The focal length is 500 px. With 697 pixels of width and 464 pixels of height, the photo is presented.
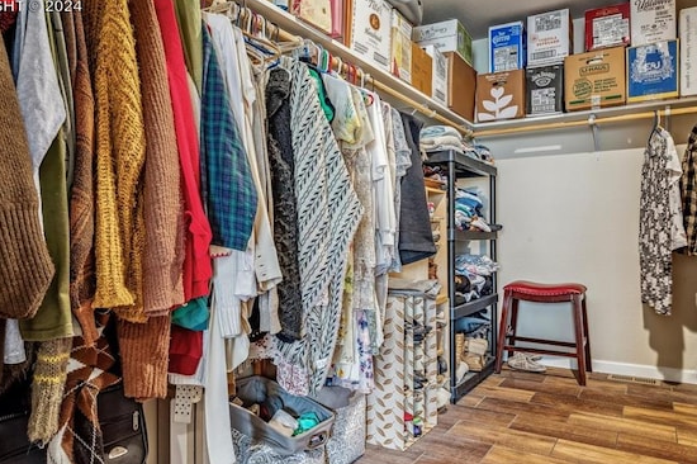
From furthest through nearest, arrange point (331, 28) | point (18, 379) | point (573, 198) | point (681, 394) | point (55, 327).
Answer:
point (573, 198) > point (681, 394) > point (331, 28) > point (18, 379) > point (55, 327)

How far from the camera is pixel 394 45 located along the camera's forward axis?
2.46 metres

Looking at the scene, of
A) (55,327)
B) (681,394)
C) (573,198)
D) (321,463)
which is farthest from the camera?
(573,198)

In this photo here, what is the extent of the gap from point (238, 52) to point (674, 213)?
2.63 m

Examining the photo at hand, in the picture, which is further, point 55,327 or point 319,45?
point 319,45

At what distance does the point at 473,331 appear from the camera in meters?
3.25

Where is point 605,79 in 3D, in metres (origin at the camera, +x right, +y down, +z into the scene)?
(1.53, -0.91, 3.05)

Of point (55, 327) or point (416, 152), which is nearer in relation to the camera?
point (55, 327)

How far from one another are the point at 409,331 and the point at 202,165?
1.29 meters

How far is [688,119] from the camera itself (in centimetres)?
311

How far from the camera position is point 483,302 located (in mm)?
3079

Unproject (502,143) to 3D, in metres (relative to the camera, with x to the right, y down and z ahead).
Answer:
(1.12, -0.64, 3.71)

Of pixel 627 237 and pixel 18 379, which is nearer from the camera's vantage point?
pixel 18 379

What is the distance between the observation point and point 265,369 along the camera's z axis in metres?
1.90

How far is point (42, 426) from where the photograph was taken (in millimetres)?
878

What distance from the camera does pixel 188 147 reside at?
1.05 meters

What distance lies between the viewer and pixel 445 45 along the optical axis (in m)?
3.14

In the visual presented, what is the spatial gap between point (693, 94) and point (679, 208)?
628mm

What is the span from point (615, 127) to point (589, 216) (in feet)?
1.95

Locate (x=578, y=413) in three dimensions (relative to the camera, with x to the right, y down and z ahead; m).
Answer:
(1.15, 0.91, 2.54)

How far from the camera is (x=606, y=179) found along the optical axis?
3.33m

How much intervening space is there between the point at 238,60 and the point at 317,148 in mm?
326

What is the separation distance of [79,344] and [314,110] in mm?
861
